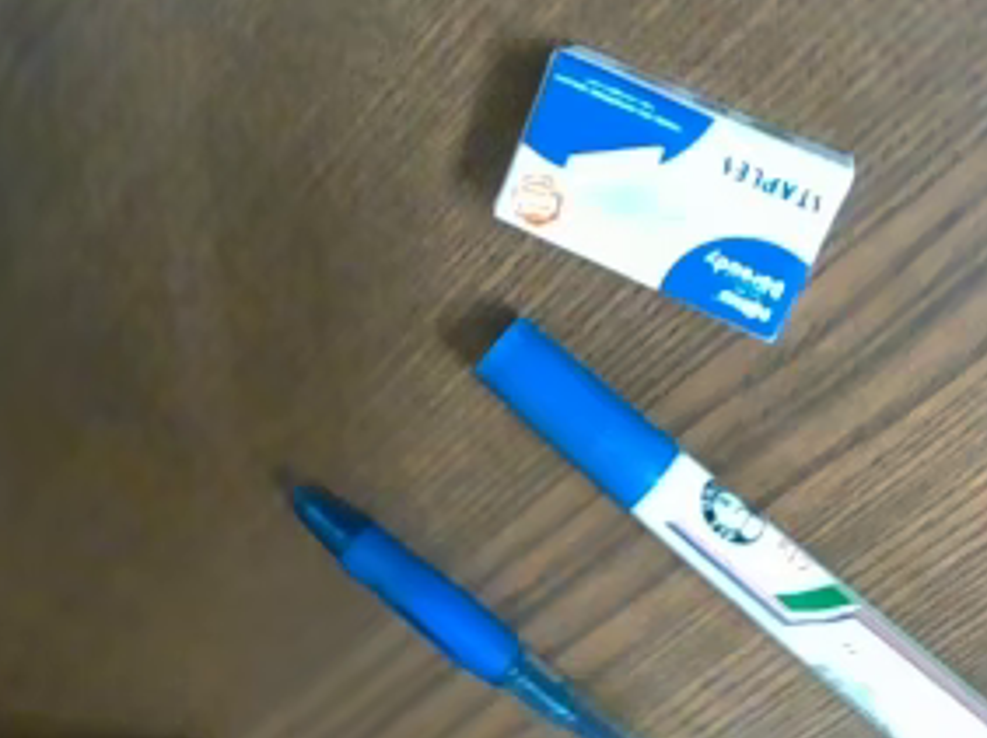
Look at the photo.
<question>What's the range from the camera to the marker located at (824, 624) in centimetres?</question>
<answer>About 19.9 centimeters.</answer>
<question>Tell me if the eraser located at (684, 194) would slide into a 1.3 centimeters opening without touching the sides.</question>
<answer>No.</answer>
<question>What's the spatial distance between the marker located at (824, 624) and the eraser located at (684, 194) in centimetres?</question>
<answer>About 8.1 centimeters.</answer>
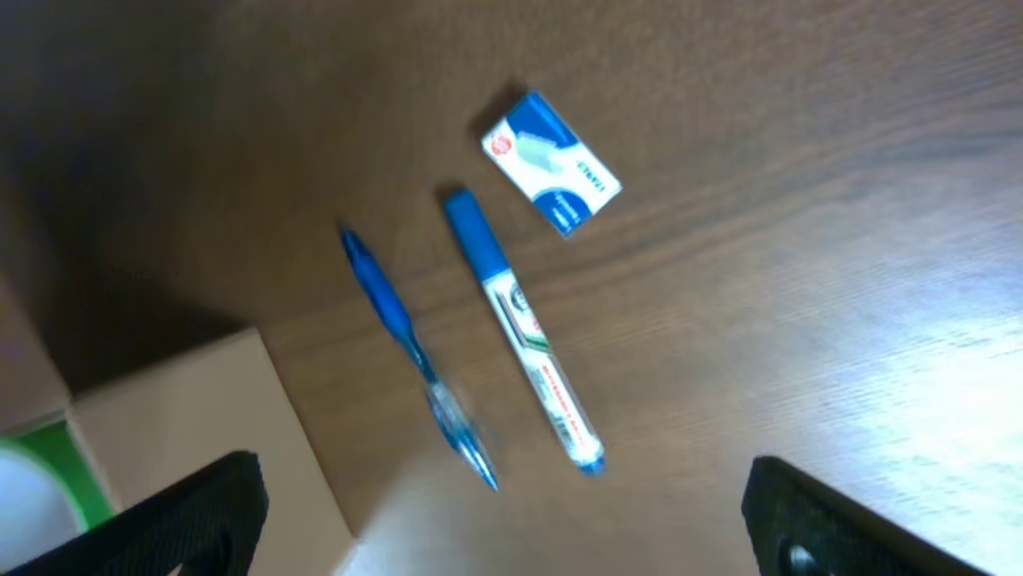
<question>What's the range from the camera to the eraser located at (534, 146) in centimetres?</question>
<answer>About 20.8 centimeters.</answer>
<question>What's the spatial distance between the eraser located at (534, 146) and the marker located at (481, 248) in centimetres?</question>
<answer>About 4.8 centimeters.</answer>
